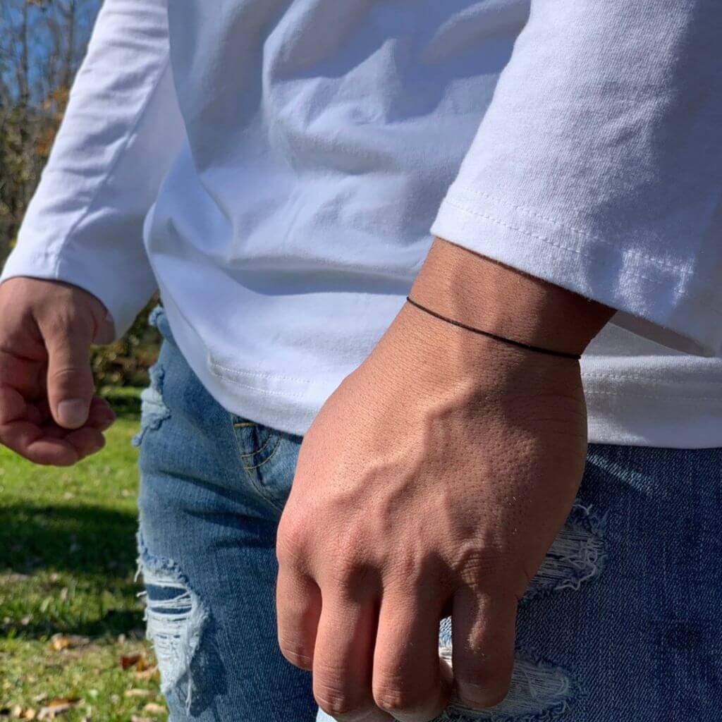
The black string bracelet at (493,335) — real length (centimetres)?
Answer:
6.0 centimetres end to end.
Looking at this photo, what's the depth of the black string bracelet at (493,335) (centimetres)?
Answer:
Estimated at 44.9 centimetres.
